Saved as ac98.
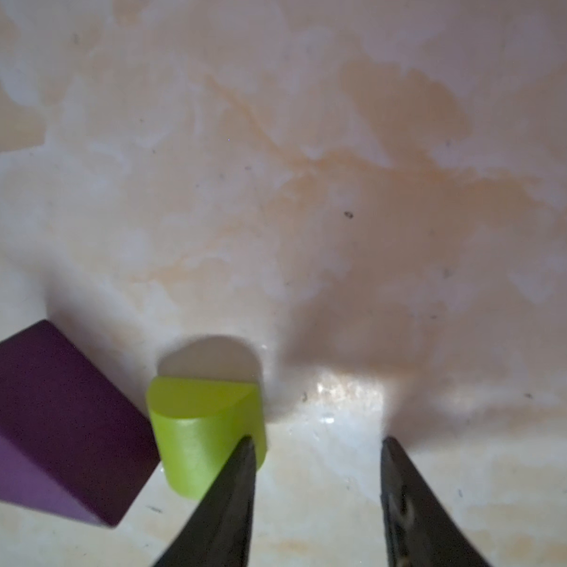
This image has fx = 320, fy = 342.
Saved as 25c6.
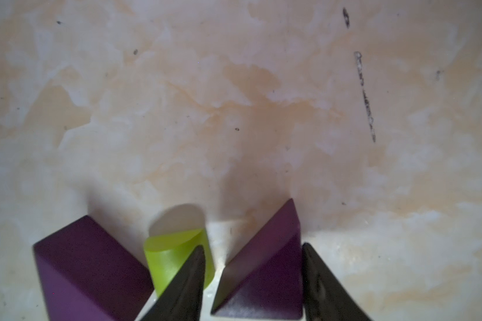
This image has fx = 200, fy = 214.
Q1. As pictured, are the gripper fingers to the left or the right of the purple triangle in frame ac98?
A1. right

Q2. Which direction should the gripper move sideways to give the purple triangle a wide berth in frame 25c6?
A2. right

